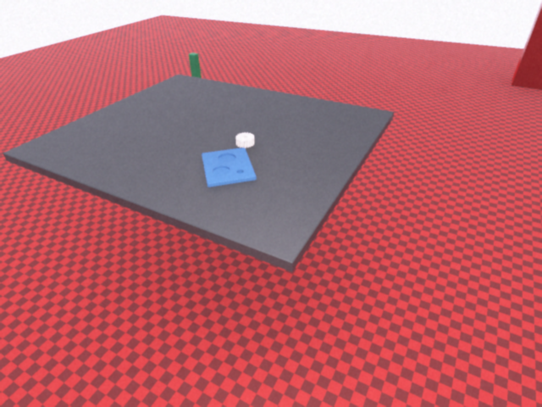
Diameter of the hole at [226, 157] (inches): 2
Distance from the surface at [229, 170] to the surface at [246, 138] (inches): 6
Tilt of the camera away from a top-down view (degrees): 53
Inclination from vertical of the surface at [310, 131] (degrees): 90
